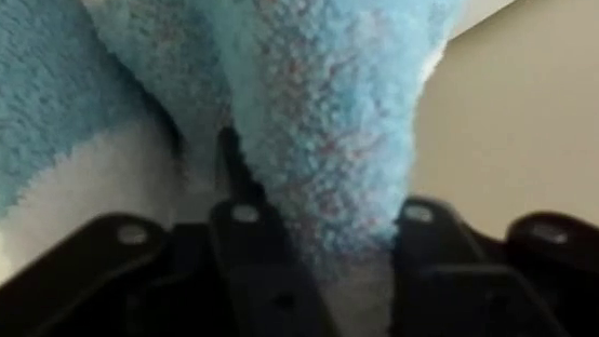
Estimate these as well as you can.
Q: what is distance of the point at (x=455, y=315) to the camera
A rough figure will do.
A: 11 centimetres
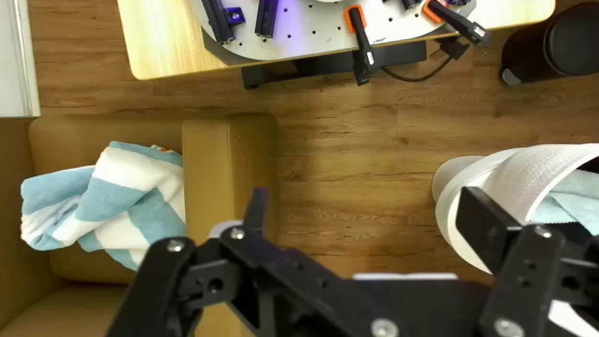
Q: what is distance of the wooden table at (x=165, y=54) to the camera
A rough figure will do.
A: 58 centimetres
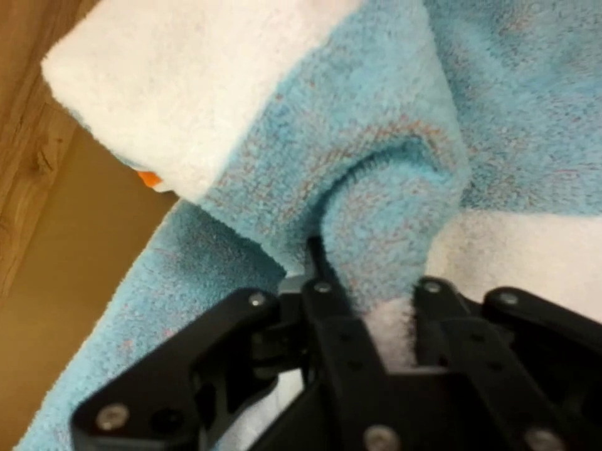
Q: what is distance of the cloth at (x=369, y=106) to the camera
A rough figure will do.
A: 14 centimetres
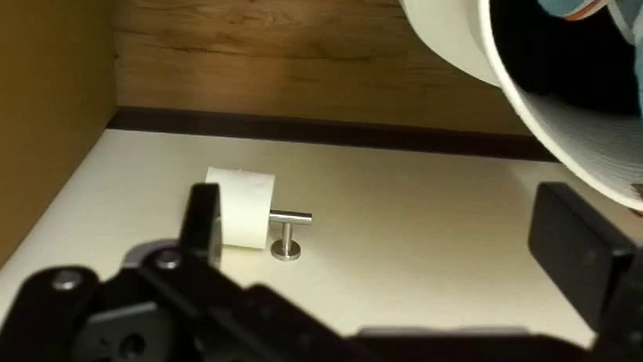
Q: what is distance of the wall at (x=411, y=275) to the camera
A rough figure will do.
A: 94 centimetres
